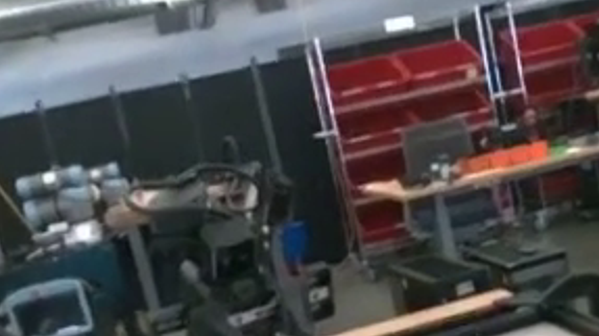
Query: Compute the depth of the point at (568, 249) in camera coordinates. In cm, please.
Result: 383.6 centimeters
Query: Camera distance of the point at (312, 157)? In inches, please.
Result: 168.8 inches
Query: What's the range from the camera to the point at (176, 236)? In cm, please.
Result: 66.1 centimeters
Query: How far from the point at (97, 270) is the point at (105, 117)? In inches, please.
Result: 76.6 inches
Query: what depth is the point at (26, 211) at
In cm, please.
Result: 268.8 centimeters
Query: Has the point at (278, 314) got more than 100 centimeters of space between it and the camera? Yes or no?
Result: no
